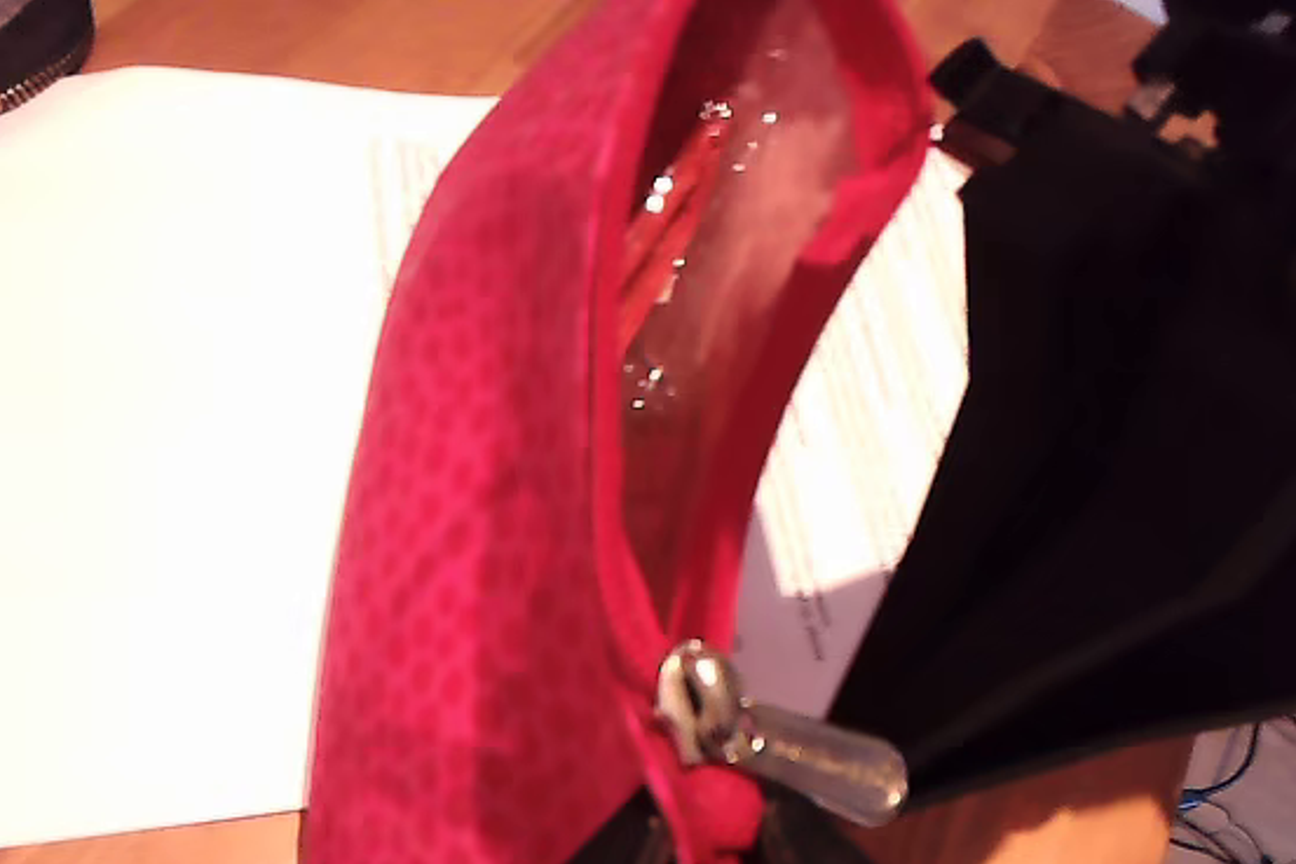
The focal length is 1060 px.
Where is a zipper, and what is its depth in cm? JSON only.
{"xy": [722, 712], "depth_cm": 11.3}
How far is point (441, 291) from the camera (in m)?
0.15
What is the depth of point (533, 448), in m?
0.14
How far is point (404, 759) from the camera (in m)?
0.17
